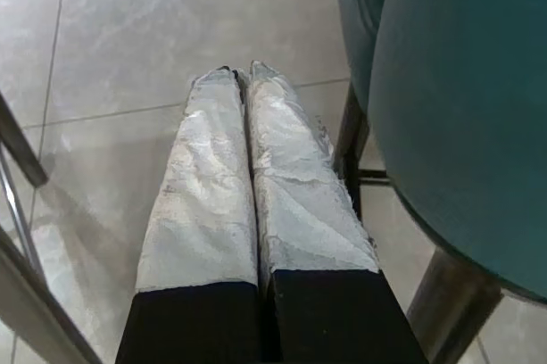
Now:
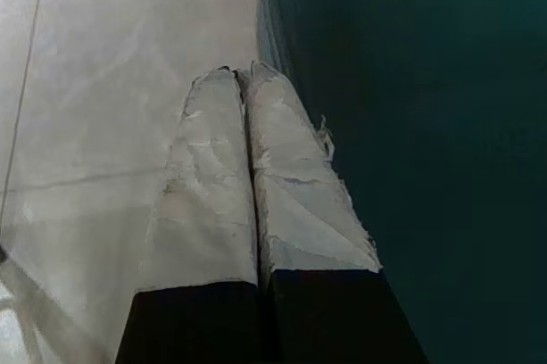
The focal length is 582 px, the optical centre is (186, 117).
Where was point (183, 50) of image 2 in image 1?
[206, 0]
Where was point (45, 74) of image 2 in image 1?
[76, 22]
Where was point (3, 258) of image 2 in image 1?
[44, 179]
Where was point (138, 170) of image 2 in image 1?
[167, 105]
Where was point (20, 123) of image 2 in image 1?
[54, 66]
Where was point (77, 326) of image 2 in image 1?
[113, 236]
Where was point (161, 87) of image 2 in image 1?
[185, 33]
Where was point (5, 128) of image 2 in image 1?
[41, 70]
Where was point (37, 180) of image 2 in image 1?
[73, 115]
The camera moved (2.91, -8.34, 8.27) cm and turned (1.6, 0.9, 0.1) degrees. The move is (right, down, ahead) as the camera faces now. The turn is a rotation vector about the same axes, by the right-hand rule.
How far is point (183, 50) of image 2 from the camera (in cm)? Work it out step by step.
In image 1: (206, 0)
Lens distortion: small
Without the rotation = (206, 0) rotated by (-1.6, -0.9, -0.1) degrees = (197, 17)
Disparity in y = 17 - 50 = -33 px
Pixels from centre = 17 - 117 = -100 px
Depth = (focal length * move down - pixels from centre * move ahead) / disparity = (582 * (-8.34) - (-100) * 8.27) / (-33) = (-4853.88 - (-827)) / (-33) = -4026.88 / (-33) = 122.0 cm
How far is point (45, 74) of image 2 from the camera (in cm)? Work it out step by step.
In image 1: (76, 22)
Lens distortion: small
Without the rotation = (76, 22) rotated by (-1.6, -0.9, -0.1) degrees = (67, 39)
Disparity in y = 39 - 74 = -35 px
Pixels from centre = 39 - 117 = -78 px
Depth = (focal length * move down - pixels from centre * move ahead) / disparity = (582 * (-8.34) - (-78) * 8.27) / (-35) = (-4853.88 - (-645.06)) / (-35) = -4208.82 / (-35) = 120.3 cm
